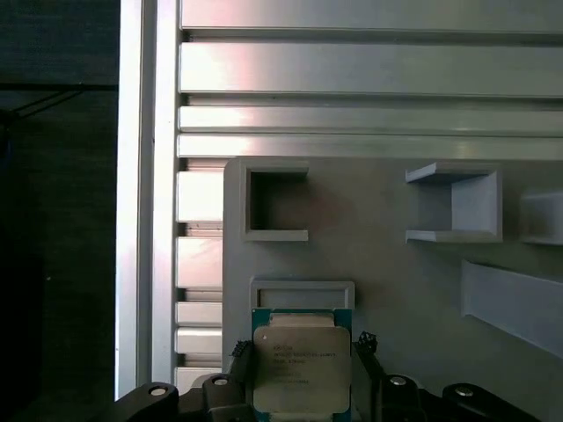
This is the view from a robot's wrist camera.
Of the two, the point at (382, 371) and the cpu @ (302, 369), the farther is the cpu @ (302, 369).
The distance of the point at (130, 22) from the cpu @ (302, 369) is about 22.1cm.
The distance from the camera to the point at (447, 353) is 20.5cm.
